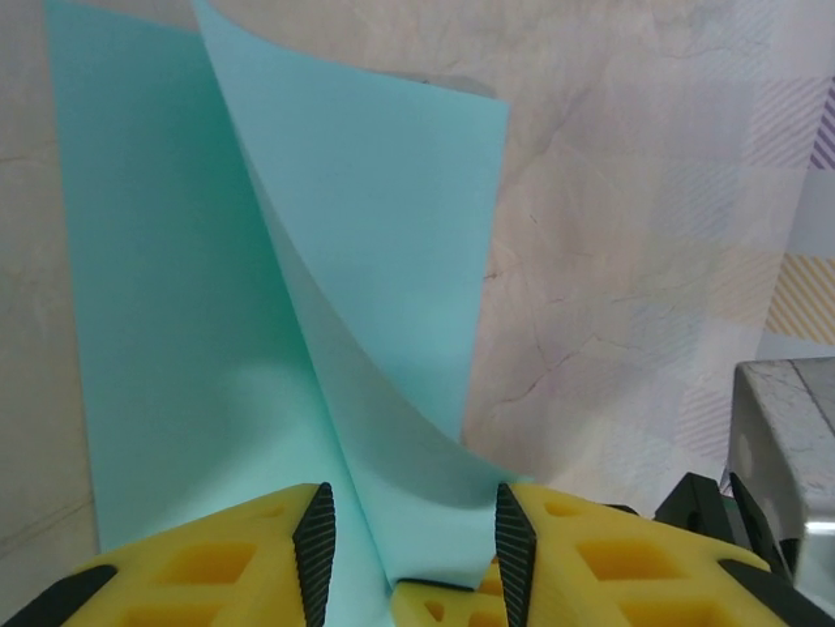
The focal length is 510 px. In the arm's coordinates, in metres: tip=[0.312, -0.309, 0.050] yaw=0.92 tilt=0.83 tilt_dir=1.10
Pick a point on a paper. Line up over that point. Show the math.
Paper: pixel (210, 418)
Where the gripper would land: (307, 444)
Error right in the picture ≈ -0.020 m
Error up in the picture ≈ 0.015 m
Picture right, in the arm's axes = (cos(yaw), sin(yaw)) = (cos(0.92), sin(0.92)) = (0.606, 0.796)
Picture up, in the arm's axes = (-sin(yaw), cos(yaw)) = (-0.796, 0.606)
Move = error right × picture right + error up × picture up = -0.020 × (0.606, 0.796) + 0.015 × (-0.796, 0.606) = (-0.024, -0.007) m
Target = tip + move = (0.312, -0.309) + (-0.024, -0.007) = (0.288, -0.316) m
Length of the move = √((-0.024)² + (-0.007)²) = 0.025 m
Lined up already (within 0.02 m)? 0.025 ≥ 0.02, so no
